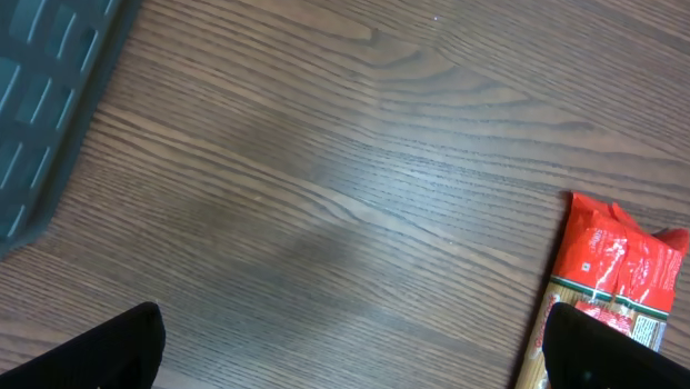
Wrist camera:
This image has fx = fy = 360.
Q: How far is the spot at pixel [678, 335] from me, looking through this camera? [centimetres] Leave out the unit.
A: 28.1
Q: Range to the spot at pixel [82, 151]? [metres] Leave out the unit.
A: 0.253
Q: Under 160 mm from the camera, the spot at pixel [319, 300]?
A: No
